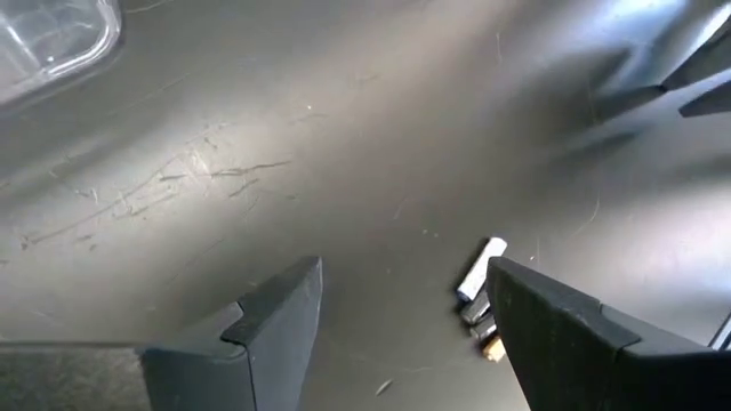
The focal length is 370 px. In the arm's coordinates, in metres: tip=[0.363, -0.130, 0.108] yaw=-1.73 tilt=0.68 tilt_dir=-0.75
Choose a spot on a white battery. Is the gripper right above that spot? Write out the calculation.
White battery: at (475, 280)
Spot straight below the gripper: (318, 277)
Gap right in the image: about 0.091 m
Gap up in the image: about -0.002 m
Image right, in the arm's axes = (cos(yaw), sin(yaw)) = (cos(-1.73), sin(-1.73)) = (-0.159, -0.987)
Image up, in the arm's axes = (-sin(yaw), cos(yaw)) = (0.987, -0.159)
Move = gap right * image right + gap up * image up = 0.091 * (-0.159, -0.987) + (-0.002) * (0.987, -0.159) = (-0.016, -0.089) m
Target = tip + move = (0.363, -0.130) + (-0.016, -0.089) = (0.347, -0.219) m
Length of the move = sqrt((-0.016)^2 + (-0.089)^2) = 0.090 m
Lined up (within 0.02 m)? 0.090 >= 0.02, so no
